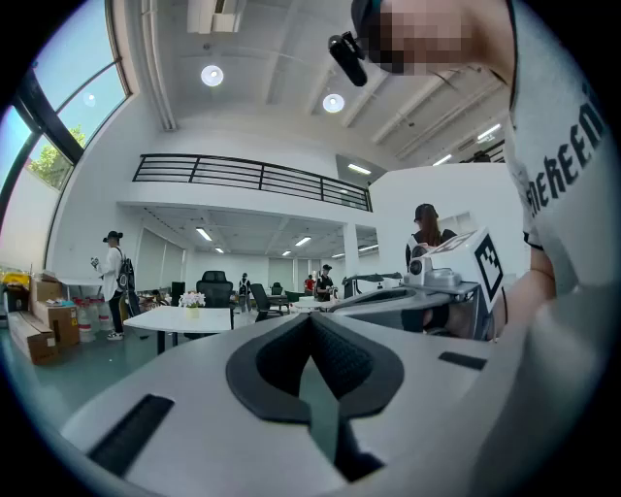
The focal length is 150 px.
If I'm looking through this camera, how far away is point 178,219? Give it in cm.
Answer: 310.6cm
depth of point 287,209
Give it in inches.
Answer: 110.9in
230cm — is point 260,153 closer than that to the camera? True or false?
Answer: False
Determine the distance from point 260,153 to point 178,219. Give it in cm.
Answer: 277.8cm
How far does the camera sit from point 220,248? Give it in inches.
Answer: 201.9in
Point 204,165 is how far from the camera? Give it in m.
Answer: 2.465m
